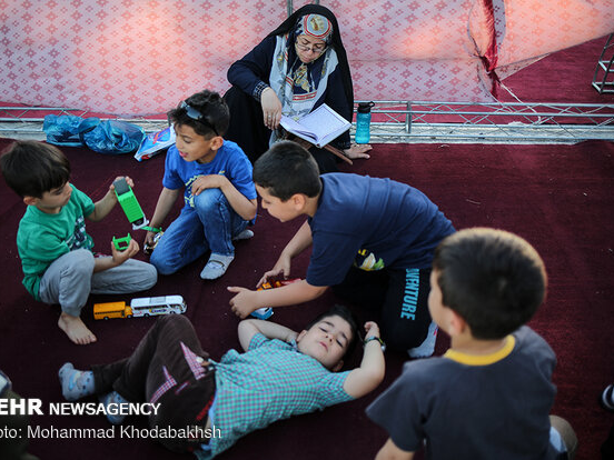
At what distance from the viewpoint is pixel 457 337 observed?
130cm

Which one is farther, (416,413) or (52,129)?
(52,129)

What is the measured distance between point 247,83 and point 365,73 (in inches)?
35.8

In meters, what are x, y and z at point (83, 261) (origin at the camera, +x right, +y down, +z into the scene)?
(-0.93, 0.13, 2.18)

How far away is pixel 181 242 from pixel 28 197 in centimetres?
76

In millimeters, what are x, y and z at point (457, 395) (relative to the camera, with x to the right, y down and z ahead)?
(363, 398, 1278)

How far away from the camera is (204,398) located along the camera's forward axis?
1703 millimetres

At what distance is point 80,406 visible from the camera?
78.6 inches

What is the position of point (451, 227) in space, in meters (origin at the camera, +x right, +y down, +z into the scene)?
(0.59, -0.01, 2.18)

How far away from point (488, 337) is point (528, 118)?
11.1ft

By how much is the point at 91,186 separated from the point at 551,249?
2720mm

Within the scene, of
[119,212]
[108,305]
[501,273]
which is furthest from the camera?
[119,212]

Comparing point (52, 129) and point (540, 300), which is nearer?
point (540, 300)

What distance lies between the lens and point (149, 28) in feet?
11.6

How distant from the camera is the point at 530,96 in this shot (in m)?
4.40

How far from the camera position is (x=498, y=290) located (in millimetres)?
1194

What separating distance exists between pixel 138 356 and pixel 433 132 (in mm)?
2878

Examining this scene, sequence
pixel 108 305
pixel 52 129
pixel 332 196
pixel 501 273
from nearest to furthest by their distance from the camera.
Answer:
pixel 501 273, pixel 332 196, pixel 108 305, pixel 52 129

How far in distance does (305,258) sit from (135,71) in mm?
1919

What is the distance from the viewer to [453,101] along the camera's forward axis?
12.0ft

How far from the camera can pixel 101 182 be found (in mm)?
3345

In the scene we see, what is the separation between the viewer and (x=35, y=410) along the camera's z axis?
1.97m

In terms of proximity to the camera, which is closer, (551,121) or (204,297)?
(204,297)
